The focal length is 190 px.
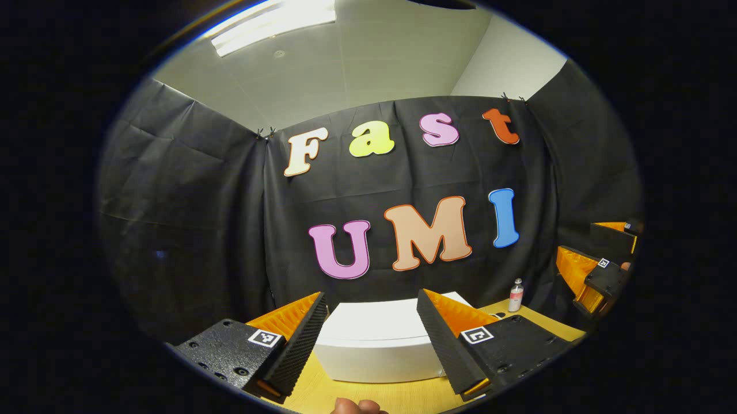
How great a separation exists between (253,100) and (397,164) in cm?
220.1

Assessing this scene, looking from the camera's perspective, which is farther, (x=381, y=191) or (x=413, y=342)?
(x=381, y=191)

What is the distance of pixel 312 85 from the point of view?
158.3 centimetres

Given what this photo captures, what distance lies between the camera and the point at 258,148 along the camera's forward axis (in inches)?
37.81

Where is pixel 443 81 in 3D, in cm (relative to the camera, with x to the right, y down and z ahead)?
(87.5, -170.1, 149.0)

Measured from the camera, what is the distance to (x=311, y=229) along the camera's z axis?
2.804ft

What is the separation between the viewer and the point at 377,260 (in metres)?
0.77

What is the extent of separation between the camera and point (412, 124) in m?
0.85

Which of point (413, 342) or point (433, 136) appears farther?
point (433, 136)

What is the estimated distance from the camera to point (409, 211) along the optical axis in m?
0.77

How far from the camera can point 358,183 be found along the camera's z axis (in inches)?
33.56

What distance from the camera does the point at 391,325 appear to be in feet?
1.17

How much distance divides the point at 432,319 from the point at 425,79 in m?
2.36

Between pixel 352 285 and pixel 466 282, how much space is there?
514 mm

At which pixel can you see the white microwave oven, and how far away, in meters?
(378, 339), 0.299 meters

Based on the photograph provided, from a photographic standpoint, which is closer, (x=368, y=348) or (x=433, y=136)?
(x=368, y=348)

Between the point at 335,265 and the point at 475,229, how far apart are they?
652 mm

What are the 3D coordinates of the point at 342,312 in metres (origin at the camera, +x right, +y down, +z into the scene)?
(-0.077, 0.352, 0.474)
